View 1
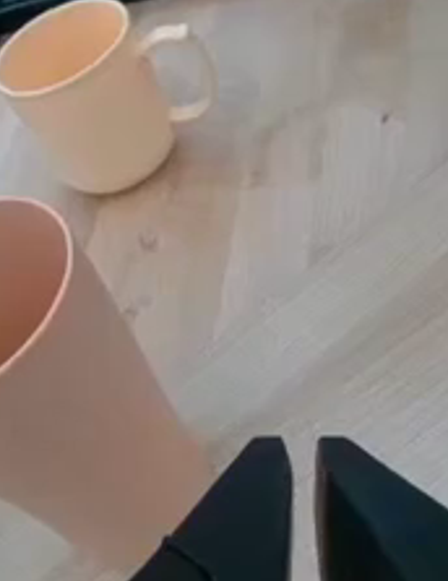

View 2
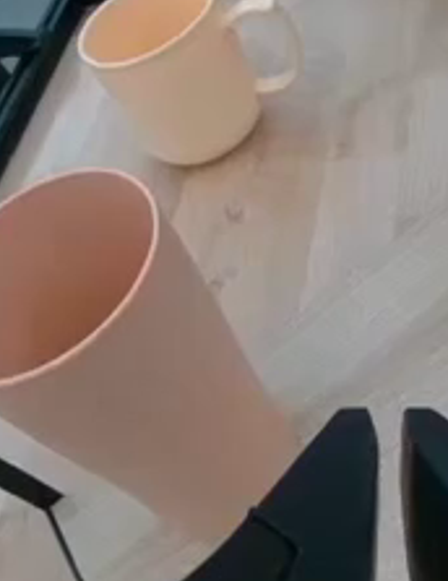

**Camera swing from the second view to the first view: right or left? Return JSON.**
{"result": "right"}

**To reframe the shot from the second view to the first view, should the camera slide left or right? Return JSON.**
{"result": "right"}

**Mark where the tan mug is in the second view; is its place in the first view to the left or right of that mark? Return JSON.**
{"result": "left"}

